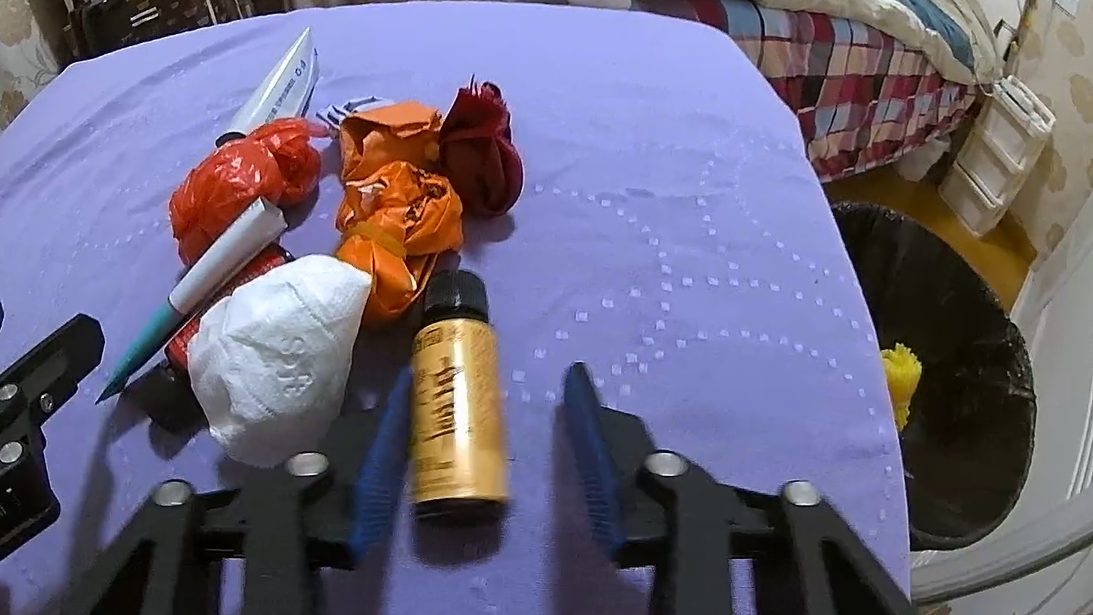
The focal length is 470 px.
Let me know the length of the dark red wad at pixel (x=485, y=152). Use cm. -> Looks like 4.9 centimetres.
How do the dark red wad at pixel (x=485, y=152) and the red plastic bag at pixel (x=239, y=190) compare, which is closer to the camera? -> The red plastic bag is the nearer one.
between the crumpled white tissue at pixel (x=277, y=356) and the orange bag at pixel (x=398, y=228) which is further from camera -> Farther: the orange bag
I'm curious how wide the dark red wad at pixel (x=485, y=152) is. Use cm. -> It's about 2.7 centimetres across.
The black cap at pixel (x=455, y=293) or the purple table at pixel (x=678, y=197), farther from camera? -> I'd go with the purple table.
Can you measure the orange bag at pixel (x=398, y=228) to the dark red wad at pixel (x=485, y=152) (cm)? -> Estimated: 4.9 centimetres.
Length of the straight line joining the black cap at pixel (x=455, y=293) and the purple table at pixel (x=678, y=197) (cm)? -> Roughly 10.8 centimetres in a straight line.
